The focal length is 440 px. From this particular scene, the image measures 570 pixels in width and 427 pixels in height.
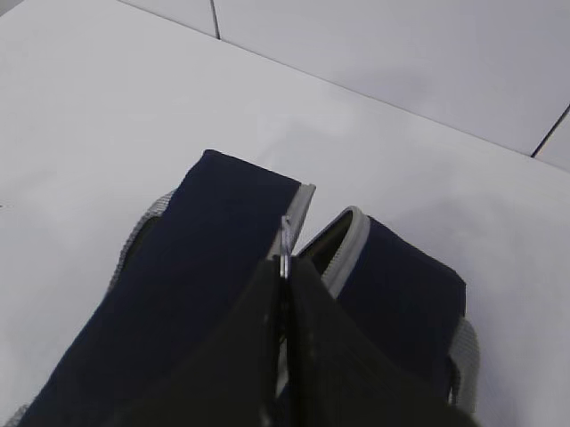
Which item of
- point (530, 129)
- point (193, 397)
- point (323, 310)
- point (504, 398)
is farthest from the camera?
point (530, 129)

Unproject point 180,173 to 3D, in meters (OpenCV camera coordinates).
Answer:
(-0.114, -0.025, 0.468)

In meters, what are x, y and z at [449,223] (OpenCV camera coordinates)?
(0.159, 0.026, 0.429)

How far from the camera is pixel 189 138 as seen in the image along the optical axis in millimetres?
495

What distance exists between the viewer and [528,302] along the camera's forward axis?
0.385 meters

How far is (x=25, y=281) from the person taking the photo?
1.330 ft

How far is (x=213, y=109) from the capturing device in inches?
20.44

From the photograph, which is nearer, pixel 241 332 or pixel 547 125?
pixel 241 332

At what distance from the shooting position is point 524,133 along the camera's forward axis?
0.457 m

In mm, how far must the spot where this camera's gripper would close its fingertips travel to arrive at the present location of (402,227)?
328

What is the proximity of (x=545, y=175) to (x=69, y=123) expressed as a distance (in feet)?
1.725

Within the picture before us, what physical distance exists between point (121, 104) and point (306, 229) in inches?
10.93

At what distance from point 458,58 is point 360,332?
0.415m

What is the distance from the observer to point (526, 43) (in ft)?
1.266

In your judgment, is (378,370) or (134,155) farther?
(134,155)

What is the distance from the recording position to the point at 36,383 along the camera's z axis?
14.13 inches

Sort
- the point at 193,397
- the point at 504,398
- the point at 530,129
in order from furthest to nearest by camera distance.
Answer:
the point at 530,129 → the point at 504,398 → the point at 193,397

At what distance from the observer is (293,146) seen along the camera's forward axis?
48.7 centimetres

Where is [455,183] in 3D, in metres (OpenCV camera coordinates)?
(0.174, -0.014, 0.454)

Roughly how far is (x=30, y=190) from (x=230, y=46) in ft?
0.979

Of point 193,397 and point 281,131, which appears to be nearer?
point 193,397

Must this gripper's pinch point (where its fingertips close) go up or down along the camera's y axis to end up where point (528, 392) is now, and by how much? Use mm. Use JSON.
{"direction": "down", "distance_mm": 129}

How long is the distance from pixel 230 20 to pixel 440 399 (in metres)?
0.577

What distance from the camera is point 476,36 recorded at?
40.6 cm

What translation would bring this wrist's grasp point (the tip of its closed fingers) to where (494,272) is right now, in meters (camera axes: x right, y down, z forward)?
(0.190, 0.043, 0.280)

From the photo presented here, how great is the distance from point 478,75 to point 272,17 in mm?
244

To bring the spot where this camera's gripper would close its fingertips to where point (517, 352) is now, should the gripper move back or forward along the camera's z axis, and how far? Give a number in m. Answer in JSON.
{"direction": "forward", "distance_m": 0.242}
